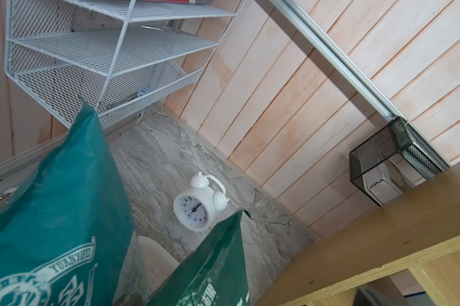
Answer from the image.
Relative to where the gripper currently aims, the big green soil bag at <39, 269> lies 4 inches to the left and 0 inches up.
For alignment with the white alarm clock, the direction of travel is left.
To be level with the white alarm clock, the gripper must still advance 12 inches.
